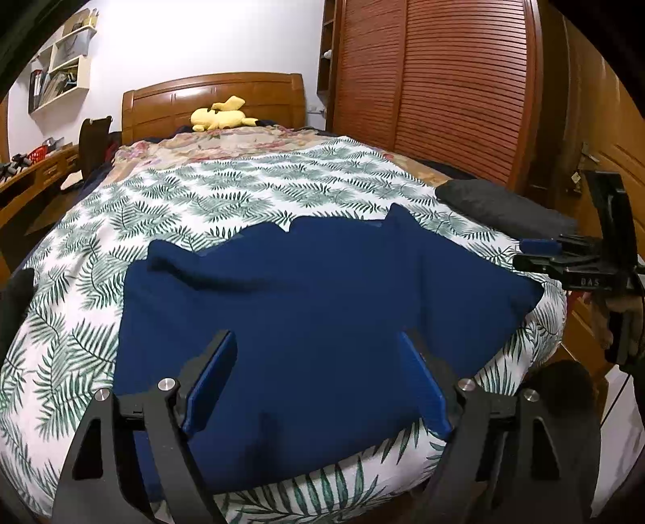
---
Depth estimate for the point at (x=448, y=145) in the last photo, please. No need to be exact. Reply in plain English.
77 cm.
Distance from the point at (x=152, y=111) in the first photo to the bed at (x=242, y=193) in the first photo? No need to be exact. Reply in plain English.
Straight line: 137 cm.
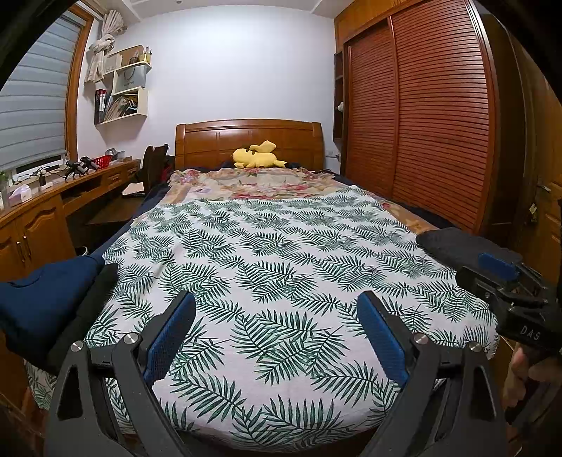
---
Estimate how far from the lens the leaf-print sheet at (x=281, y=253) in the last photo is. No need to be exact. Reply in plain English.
Estimated at 62 cm.
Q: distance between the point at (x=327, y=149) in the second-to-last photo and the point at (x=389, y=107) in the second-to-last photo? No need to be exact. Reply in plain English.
About 44 cm apart.
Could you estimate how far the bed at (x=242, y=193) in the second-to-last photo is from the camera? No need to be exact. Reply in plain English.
Looks like 55 cm.
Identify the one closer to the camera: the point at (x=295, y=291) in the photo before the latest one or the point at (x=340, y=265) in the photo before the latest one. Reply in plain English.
The point at (x=295, y=291) in the photo before the latest one.
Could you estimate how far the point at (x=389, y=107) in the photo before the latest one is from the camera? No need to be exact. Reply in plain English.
Maybe 97 cm.
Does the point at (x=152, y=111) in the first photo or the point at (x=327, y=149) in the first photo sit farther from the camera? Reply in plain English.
The point at (x=152, y=111) in the first photo sits farther back.
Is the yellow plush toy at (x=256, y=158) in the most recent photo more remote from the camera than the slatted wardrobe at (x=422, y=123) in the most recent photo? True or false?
True
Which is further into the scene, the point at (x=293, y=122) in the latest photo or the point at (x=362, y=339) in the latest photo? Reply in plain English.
The point at (x=293, y=122) in the latest photo is farther.
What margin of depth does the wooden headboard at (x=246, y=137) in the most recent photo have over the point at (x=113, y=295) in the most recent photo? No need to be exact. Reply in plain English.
My estimate is 132 cm.
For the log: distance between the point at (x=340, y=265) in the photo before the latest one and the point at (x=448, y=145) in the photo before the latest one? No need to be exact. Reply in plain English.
Estimated: 83 cm.
